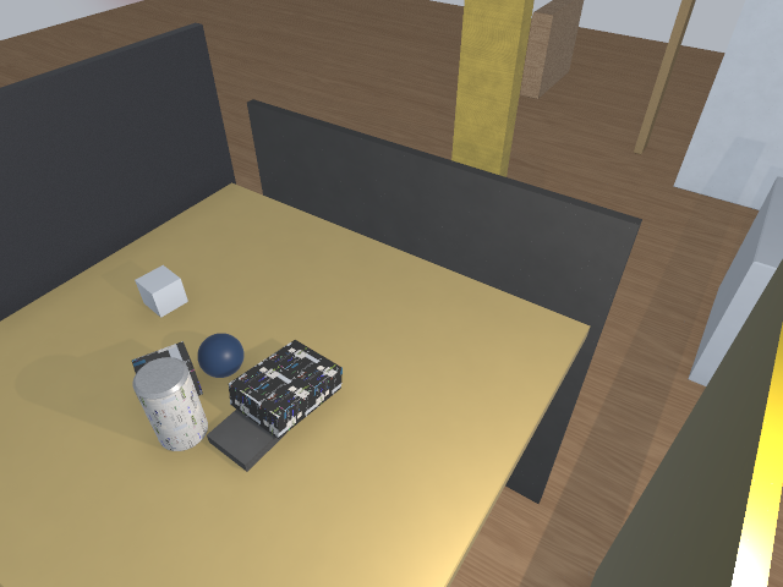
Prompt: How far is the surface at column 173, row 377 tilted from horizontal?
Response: 1 deg.

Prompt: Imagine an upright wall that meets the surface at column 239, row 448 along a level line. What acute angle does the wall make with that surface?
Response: 90 deg.

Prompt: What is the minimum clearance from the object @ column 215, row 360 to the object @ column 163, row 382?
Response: 50mm.

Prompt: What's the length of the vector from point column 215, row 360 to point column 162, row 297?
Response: 198mm.

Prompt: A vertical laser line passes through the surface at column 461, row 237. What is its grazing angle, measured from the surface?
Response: 0 deg.

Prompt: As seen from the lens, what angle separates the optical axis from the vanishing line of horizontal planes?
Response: 42 deg.

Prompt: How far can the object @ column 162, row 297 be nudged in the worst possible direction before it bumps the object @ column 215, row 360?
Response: 143mm.

